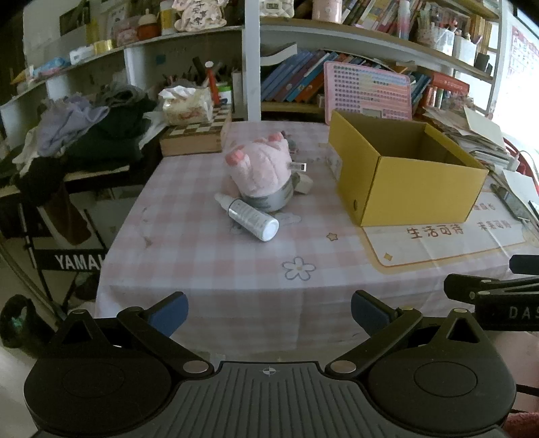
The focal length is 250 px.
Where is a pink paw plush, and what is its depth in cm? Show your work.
Location: (257, 164)
Endpoints: (236, 185), (288, 167)
Span in pixels = sqrt((288 - 236)^2 + (185 - 167)^2) = 55 px
True span ≈ 6.8 cm
Distance from the camera = focal length * true span / span in pixels = 250 * 6.8 / 55 = 30.9 cm
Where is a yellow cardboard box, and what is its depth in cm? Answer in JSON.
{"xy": [403, 174], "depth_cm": 30.7}
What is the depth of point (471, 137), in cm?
59.0
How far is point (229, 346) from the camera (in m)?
0.34
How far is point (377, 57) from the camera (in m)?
0.76
